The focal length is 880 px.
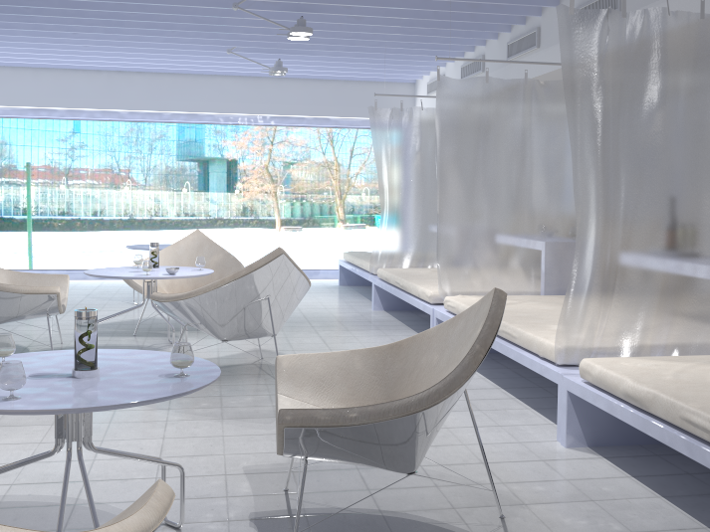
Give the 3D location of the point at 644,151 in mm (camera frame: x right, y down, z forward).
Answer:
(1244, -491, 3739)

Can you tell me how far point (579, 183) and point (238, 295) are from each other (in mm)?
2035

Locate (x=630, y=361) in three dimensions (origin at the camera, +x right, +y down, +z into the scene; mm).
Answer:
(1110, 384, 3537)

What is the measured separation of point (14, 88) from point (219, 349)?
224 inches

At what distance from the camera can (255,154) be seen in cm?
1236

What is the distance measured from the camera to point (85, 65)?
986 centimetres

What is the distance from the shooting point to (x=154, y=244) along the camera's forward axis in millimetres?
5806

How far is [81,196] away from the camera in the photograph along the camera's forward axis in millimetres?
12034

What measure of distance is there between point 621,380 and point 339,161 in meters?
9.60

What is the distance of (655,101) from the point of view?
145 inches

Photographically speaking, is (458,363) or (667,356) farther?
(667,356)

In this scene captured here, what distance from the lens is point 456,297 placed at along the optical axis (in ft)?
18.6

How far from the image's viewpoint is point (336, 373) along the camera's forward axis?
3.18 metres

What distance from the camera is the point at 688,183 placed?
12.4 feet

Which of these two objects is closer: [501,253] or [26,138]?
[501,253]

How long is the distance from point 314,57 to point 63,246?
4906 mm

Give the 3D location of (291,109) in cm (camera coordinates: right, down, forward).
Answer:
(-77, -189, 1063)

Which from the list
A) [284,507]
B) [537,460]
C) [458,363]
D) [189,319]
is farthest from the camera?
[189,319]

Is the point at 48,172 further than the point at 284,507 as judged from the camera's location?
Yes

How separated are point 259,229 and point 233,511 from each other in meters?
9.64

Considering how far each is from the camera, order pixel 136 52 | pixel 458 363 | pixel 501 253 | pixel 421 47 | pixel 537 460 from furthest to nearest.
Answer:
1. pixel 136 52
2. pixel 421 47
3. pixel 501 253
4. pixel 537 460
5. pixel 458 363

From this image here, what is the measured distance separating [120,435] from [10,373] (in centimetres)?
175

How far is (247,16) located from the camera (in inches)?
276
